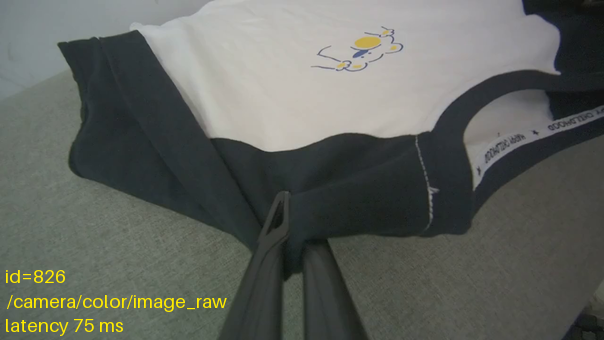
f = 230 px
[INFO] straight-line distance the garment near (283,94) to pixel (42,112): 239 mm
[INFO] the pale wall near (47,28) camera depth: 324 mm
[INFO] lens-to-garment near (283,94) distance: 198 mm
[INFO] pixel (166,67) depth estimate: 217 mm
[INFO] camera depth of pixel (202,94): 194 mm
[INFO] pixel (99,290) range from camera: 129 mm
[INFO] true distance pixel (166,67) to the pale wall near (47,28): 295 mm
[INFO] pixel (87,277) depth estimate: 132 mm
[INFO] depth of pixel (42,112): 216 mm
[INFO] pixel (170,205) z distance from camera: 148 mm
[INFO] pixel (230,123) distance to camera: 179 mm
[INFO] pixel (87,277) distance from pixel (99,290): 12 mm
